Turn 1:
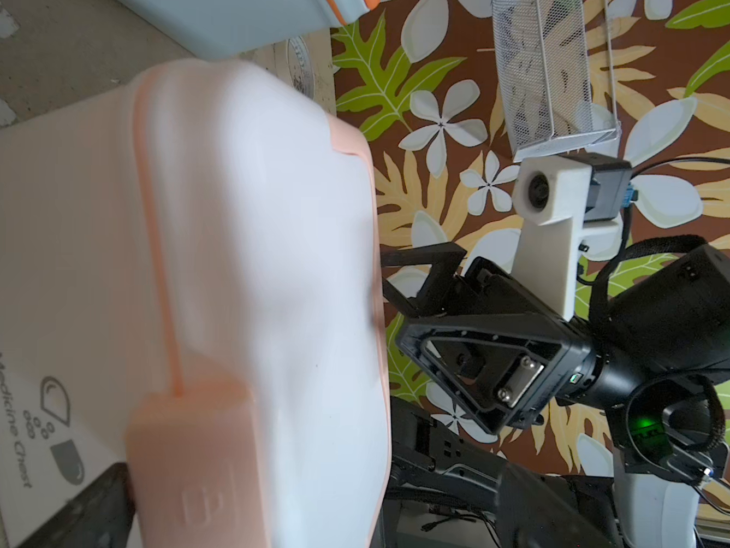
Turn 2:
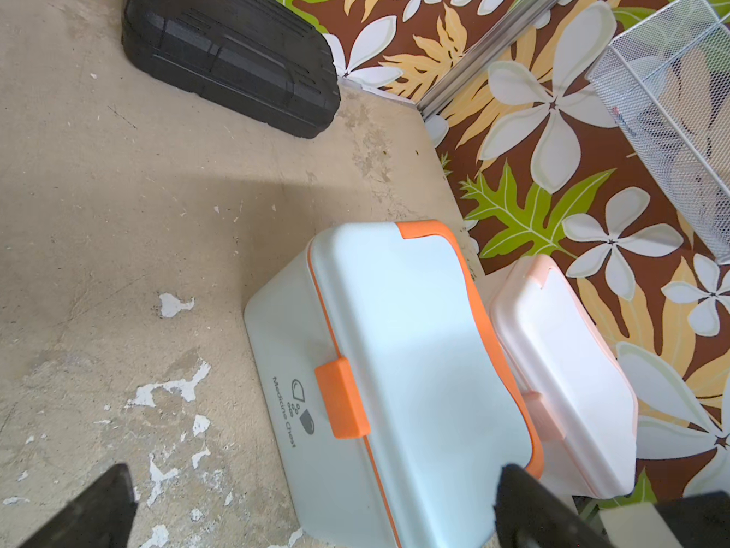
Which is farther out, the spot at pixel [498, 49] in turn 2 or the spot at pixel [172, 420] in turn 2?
spot at pixel [498, 49] in turn 2
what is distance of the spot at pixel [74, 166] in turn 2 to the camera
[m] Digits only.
0.287
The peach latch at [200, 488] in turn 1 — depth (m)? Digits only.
0.086
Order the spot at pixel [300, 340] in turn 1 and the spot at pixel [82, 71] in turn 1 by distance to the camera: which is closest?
spot at pixel [300, 340] in turn 1
